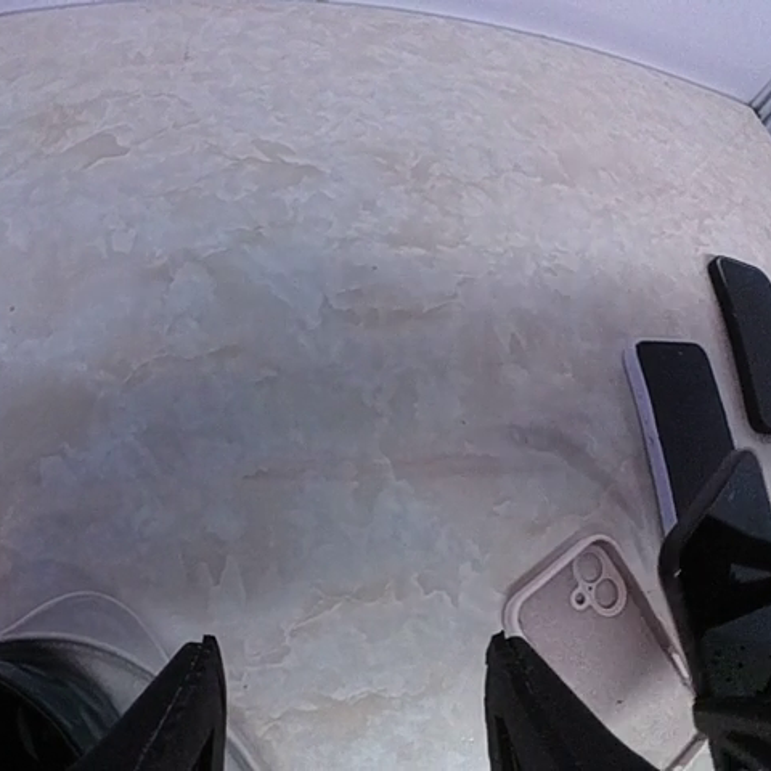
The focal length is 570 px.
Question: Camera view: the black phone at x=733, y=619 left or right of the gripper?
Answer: Right.

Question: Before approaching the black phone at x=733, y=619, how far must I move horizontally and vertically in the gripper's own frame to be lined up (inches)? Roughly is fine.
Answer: Right by 5 inches / down by 2 inches.

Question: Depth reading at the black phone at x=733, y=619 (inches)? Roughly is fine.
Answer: 6 inches.

